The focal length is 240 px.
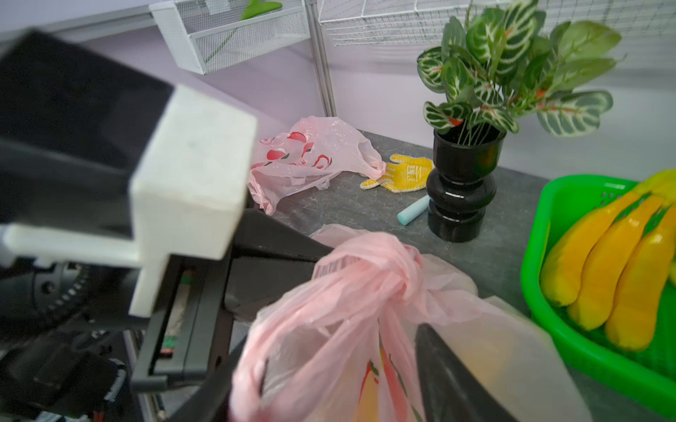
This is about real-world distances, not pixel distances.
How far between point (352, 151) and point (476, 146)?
0.326 metres

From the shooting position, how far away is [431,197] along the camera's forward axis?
391 mm

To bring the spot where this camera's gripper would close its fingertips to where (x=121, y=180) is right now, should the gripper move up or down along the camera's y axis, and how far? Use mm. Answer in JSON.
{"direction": "up", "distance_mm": 56}

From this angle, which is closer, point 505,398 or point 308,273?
point 505,398

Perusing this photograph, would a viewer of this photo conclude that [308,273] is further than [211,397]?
Yes

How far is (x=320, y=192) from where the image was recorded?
0.590 meters

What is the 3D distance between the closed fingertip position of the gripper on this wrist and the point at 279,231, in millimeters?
58

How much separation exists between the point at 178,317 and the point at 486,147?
0.347 m

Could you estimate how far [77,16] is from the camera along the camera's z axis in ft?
1.269

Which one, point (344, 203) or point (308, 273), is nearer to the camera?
point (308, 273)

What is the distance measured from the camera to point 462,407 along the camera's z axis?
0.068 meters

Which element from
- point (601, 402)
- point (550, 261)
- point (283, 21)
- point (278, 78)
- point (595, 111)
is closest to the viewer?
point (595, 111)

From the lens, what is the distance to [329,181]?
61.2 cm

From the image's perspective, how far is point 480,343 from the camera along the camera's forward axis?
0.196m

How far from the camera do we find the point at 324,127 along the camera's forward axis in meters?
0.656

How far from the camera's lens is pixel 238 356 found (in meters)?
0.075

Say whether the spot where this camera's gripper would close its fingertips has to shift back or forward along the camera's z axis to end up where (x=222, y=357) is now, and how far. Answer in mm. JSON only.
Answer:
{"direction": "back", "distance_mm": 18}

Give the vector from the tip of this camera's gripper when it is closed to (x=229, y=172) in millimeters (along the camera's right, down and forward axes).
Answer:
(-27, -58, -38)

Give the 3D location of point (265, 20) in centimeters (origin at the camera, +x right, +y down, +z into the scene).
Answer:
(-14.9, -34.6, 47.6)

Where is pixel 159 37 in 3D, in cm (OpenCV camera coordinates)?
(-36.7, -31.7, 47.9)

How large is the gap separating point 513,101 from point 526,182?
308mm

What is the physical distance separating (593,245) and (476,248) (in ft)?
0.468

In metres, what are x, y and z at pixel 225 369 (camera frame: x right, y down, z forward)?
(-0.034, 0.046, 0.071)

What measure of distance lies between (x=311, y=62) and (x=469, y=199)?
2.125 ft

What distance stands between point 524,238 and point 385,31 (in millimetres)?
424

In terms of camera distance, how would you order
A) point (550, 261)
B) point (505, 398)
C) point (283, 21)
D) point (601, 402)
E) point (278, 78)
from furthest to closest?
point (278, 78) → point (283, 21) → point (550, 261) → point (601, 402) → point (505, 398)

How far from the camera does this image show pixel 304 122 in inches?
28.21
